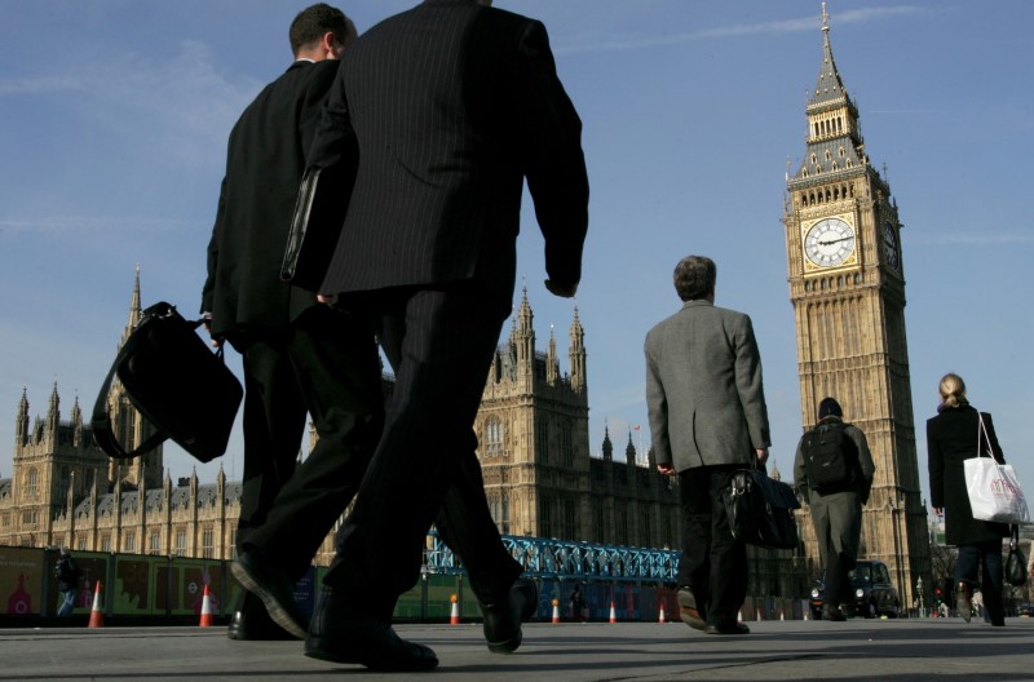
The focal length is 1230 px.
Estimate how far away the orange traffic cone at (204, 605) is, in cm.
1120.3
